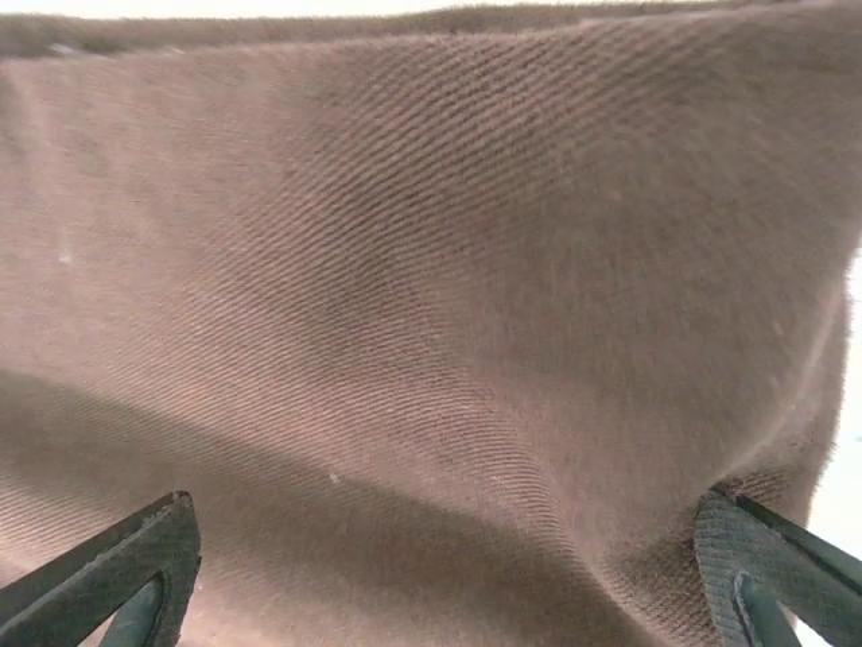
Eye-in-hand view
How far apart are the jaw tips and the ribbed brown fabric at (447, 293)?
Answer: 41mm
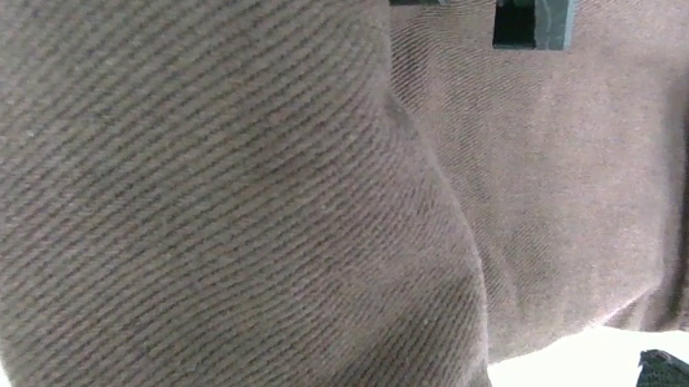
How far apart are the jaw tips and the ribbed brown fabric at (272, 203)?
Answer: 46mm
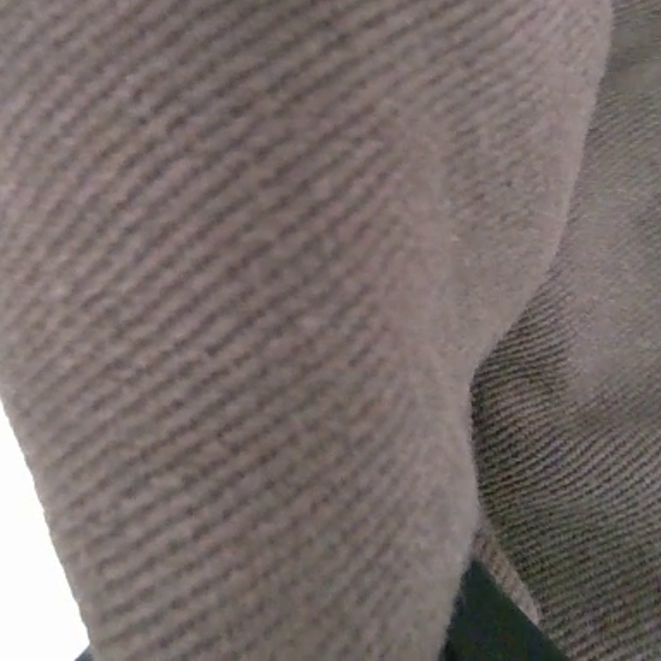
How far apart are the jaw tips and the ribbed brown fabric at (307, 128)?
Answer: 61mm
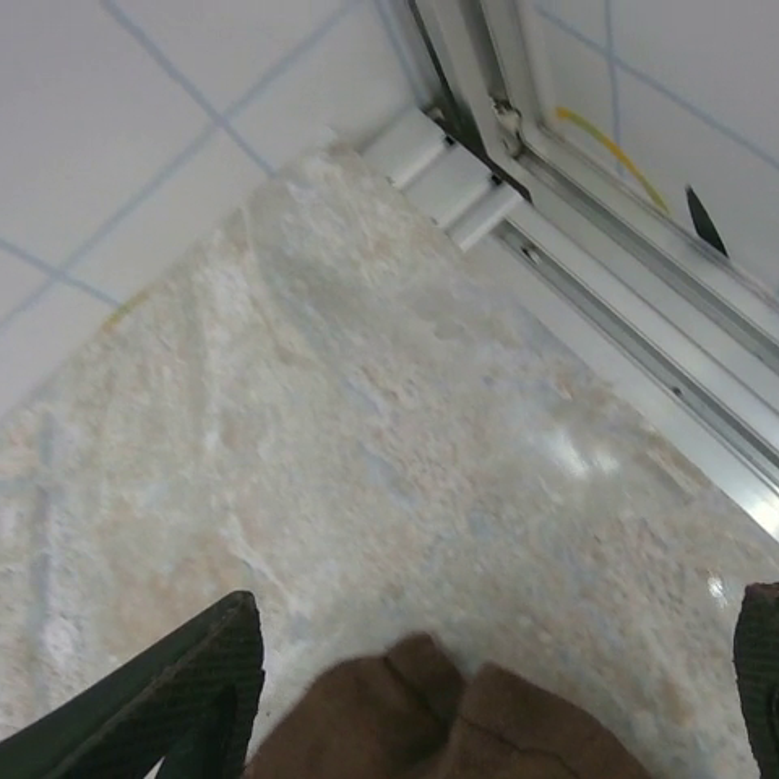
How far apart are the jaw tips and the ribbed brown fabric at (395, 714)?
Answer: 95mm
